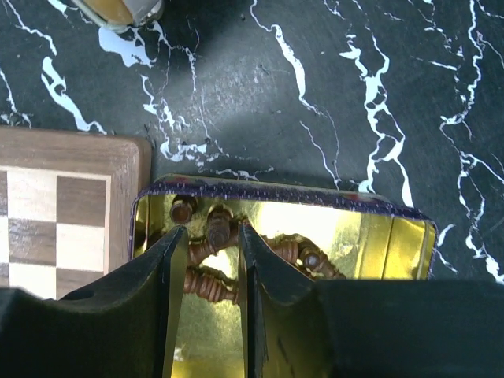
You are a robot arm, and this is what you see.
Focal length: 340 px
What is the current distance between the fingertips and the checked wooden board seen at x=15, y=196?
around 14.0 centimetres

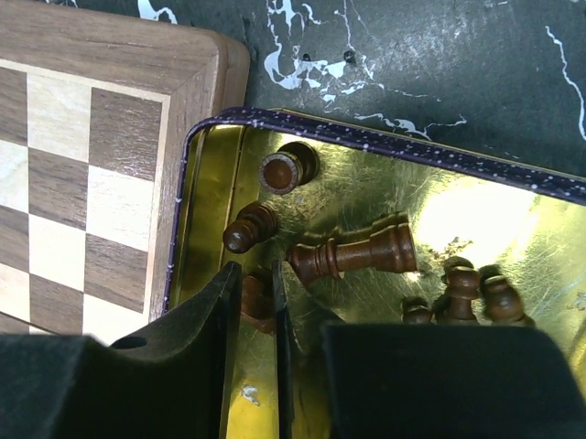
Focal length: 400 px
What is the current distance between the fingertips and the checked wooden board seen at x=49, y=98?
around 10.6 centimetres

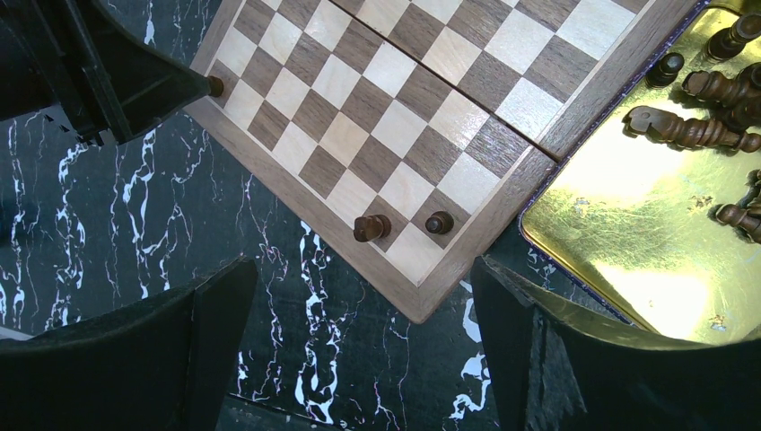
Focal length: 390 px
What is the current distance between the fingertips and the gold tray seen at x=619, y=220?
around 18.5 centimetres

